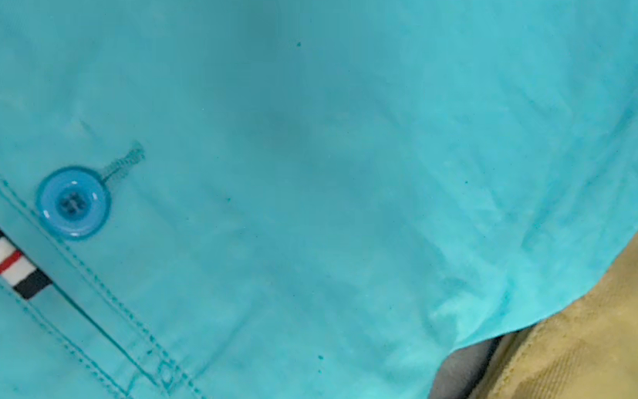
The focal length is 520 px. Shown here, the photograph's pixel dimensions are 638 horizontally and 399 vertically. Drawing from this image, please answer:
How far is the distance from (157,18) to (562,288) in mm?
165

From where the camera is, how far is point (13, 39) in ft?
0.353

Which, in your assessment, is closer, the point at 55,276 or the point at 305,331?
the point at 55,276

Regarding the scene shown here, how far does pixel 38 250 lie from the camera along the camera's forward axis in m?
0.115

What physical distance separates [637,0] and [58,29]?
0.194 meters

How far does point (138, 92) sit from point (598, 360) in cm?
20.9

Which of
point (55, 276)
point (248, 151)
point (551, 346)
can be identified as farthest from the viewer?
point (551, 346)

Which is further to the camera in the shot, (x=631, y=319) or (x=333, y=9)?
(x=631, y=319)

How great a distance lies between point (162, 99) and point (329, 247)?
62mm

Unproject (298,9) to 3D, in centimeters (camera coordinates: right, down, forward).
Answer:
(-0.7, -4.8, 14.2)

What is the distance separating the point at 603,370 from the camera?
0.231 meters

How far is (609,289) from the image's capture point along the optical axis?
23.0 centimetres

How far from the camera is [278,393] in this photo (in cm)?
14.9

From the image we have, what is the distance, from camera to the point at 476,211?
0.177m

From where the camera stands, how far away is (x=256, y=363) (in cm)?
14.6

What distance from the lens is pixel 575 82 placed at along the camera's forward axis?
191 mm

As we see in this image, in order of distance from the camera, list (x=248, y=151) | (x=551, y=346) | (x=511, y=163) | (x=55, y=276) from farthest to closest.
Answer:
(x=551, y=346) > (x=511, y=163) > (x=248, y=151) > (x=55, y=276)

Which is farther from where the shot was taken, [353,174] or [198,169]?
[353,174]

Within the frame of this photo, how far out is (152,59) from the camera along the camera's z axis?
12.4 centimetres

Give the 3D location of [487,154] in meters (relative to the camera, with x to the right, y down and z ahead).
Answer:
(0.053, -0.013, 0.177)

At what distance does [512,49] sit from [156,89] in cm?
11.5

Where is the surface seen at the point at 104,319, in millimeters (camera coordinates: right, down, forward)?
(-55, 29, 125)

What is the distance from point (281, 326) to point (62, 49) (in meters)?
0.089
